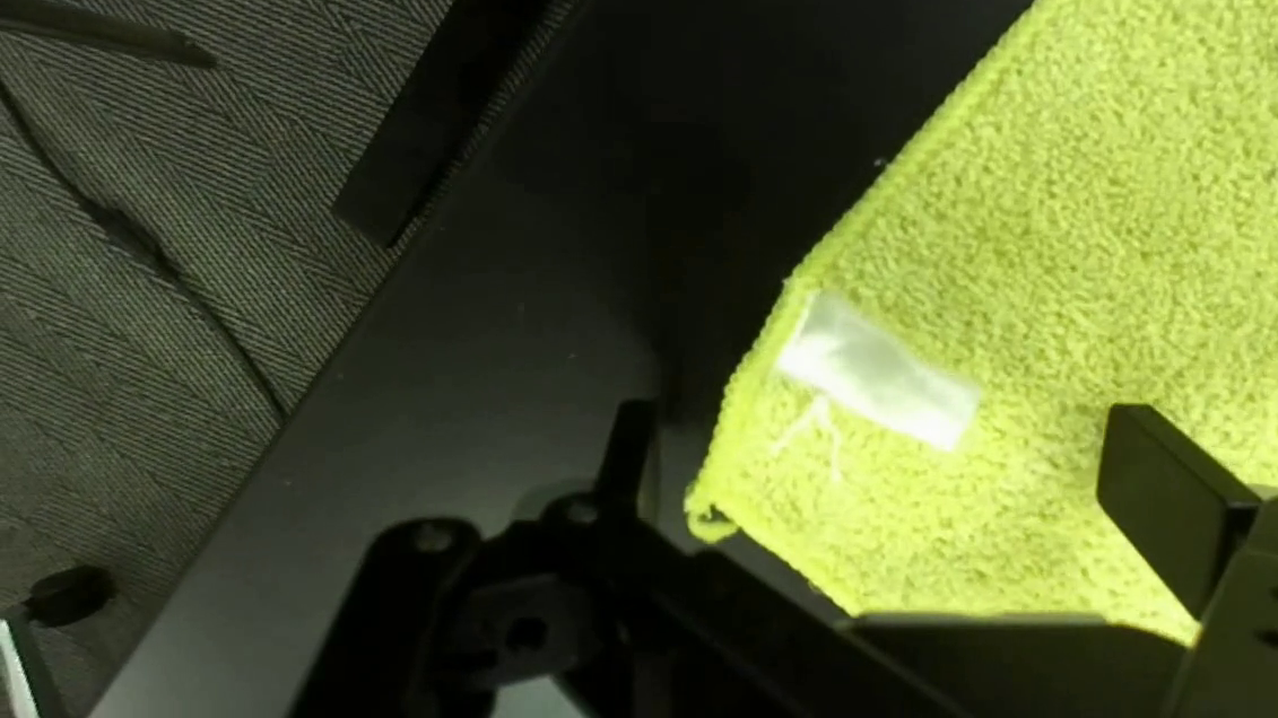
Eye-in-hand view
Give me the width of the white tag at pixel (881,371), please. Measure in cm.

1.7cm

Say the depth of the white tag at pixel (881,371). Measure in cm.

16.2cm

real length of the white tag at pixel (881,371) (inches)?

1.5in

